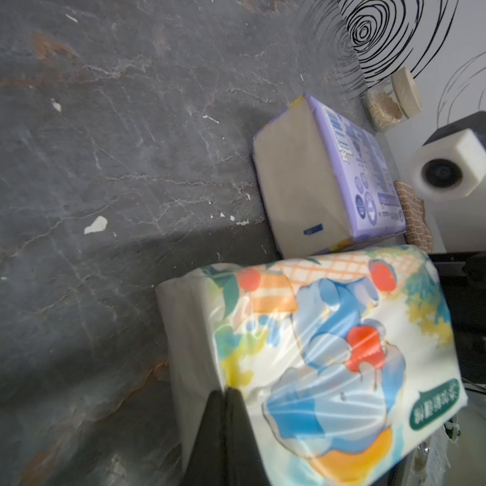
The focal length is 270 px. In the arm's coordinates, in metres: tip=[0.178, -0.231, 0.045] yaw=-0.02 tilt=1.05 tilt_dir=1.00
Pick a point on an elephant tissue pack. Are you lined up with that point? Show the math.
Elephant tissue pack: pixel (324, 333)
Going straight down, the gripper lands at: (164, 390)
Offset right in the image: about 0.034 m
Offset up in the image: about 0.022 m
Image right, in the arm's axes = (cos(yaw), sin(yaw)) = (cos(-0.02), sin(-0.02)) = (1.000, -0.020)
Image up, in the arm's axes = (-sin(yaw), cos(yaw)) = (0.020, 1.000)
Move = offset right * image right + offset up * image up = 0.034 * (1.000, -0.020) + 0.022 * (0.020, 1.000) = (0.034, 0.021) m
New position = tip + move = (0.178, -0.231) + (0.034, 0.021) = (0.212, -0.210) m
Length of the move = sqrt(0.034^2 + 0.021^2) = 0.040 m
Lined up (within 0.02 m)? 0.040 >= 0.02, so no
